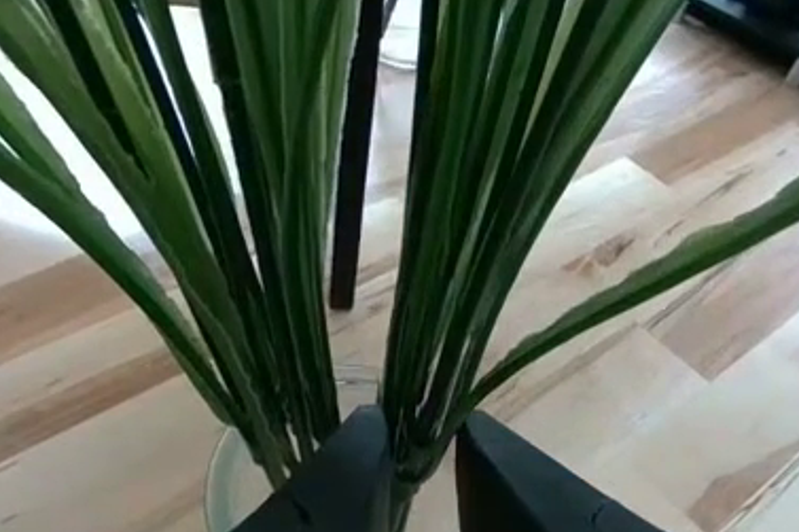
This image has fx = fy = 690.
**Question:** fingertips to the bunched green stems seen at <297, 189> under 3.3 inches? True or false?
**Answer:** True.

